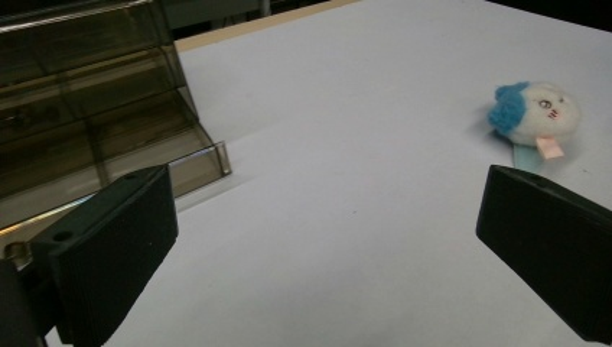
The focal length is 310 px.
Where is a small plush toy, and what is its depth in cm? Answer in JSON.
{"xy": [534, 114], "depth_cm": 21.6}
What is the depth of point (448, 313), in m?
0.15
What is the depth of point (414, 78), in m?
0.31
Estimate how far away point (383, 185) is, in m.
0.21
